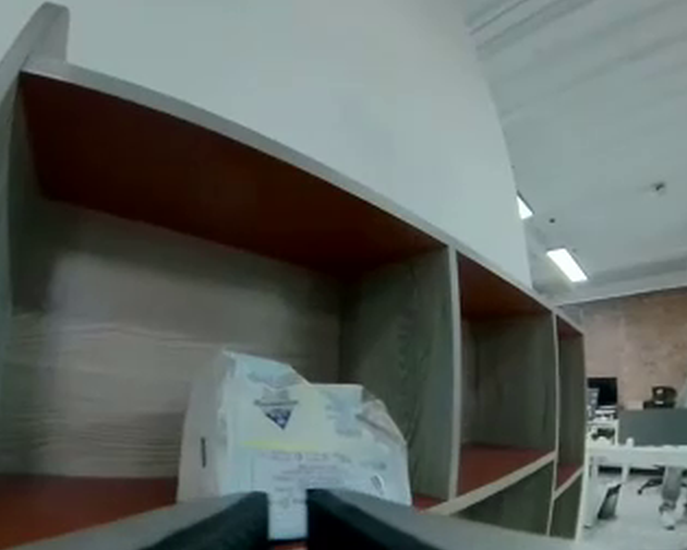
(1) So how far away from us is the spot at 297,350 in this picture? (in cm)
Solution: 30.6
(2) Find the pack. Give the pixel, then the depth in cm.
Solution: 293,448, 14.3 centimetres
